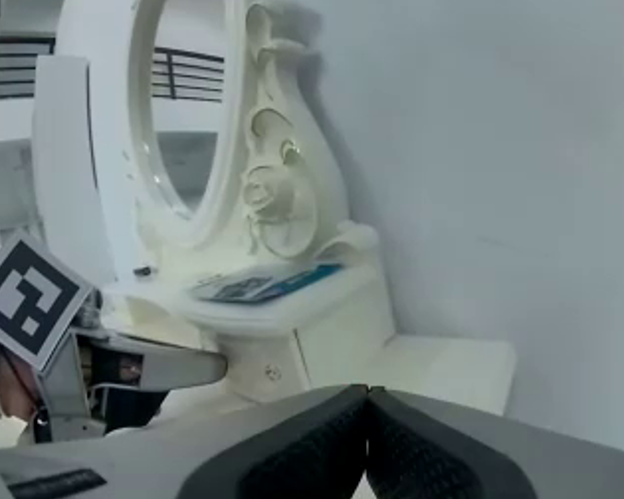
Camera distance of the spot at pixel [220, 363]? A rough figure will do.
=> 25 centimeters.
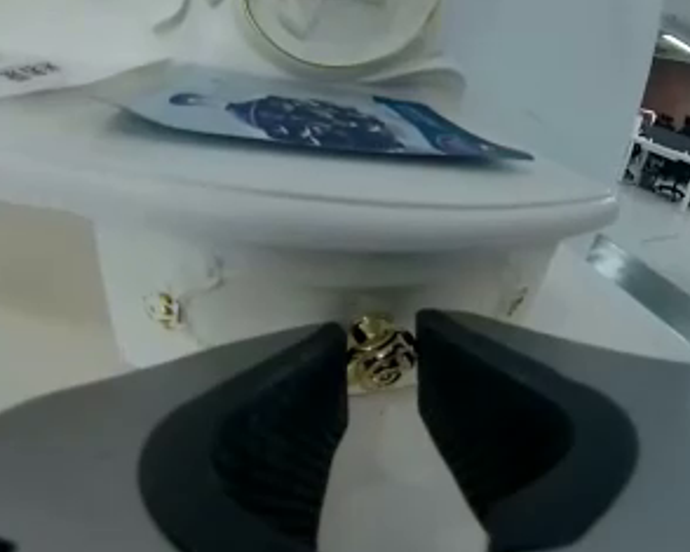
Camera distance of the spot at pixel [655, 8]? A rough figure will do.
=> 22 centimeters.
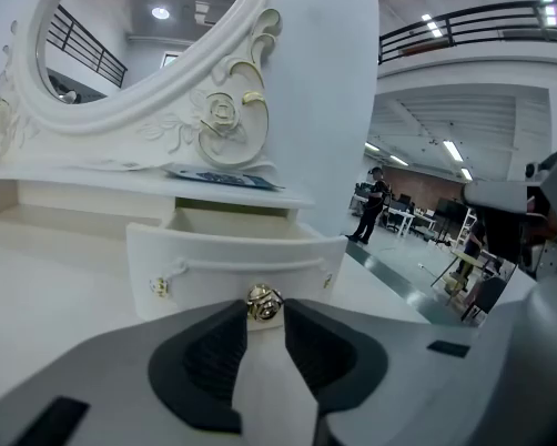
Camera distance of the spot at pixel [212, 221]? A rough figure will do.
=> 17 centimeters.
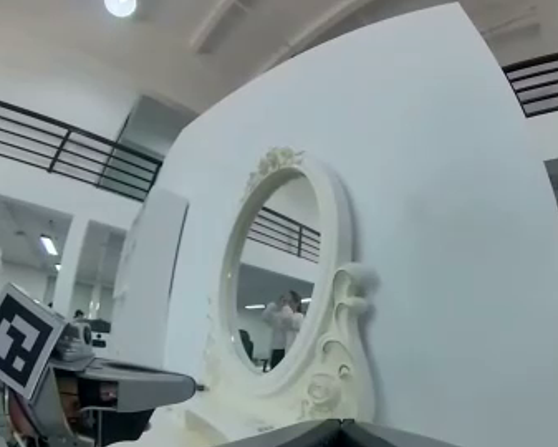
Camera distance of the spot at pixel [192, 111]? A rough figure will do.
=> 528 centimeters.
